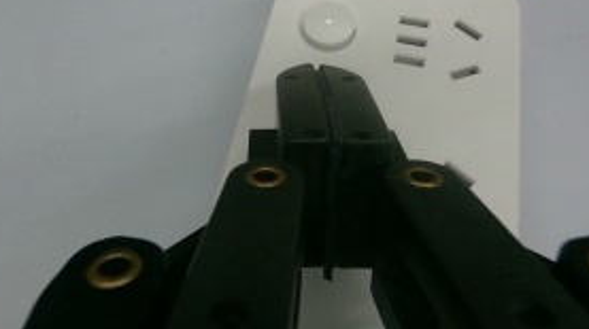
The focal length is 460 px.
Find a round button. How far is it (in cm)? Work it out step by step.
Position in the image: (328, 20)
Edge pixels: (303, 26), (356, 26)
Apparent span = 356 - 303 = 53 px
Real span ≈ 1.4 cm
Depth = focal length * real span / apparent span = 460 * 1.4 / 53 = 12.2 cm
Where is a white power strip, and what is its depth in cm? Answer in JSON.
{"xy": [394, 15], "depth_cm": 12.6}
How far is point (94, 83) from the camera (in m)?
0.156
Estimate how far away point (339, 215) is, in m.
0.082
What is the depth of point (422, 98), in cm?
11.5
